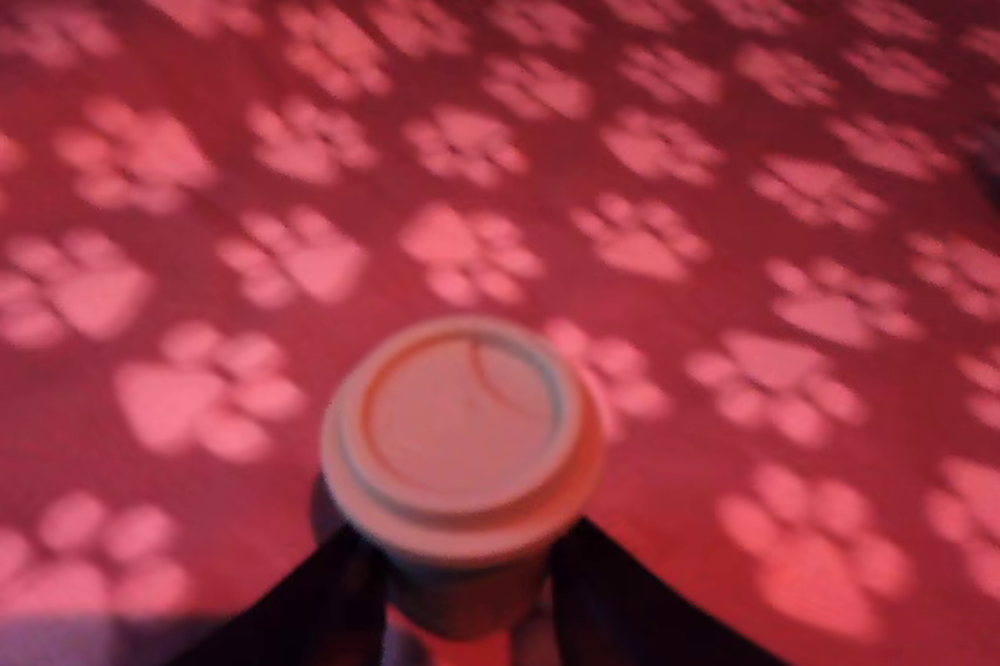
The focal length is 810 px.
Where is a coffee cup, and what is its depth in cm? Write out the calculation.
Location: (464, 432)
Edges: (361, 533), (591, 397)
Size in pixels = sqrt((591 - 361)^2 + (533 - 397)^2) = 267 px
Actual size: about 3.1 cm
Distance from the camera = focal length * actual size / size in pixels = 810 * 3.1 / 267 = 9.4 cm
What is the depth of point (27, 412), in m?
0.150
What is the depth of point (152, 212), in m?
0.189
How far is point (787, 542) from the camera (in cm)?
15.0
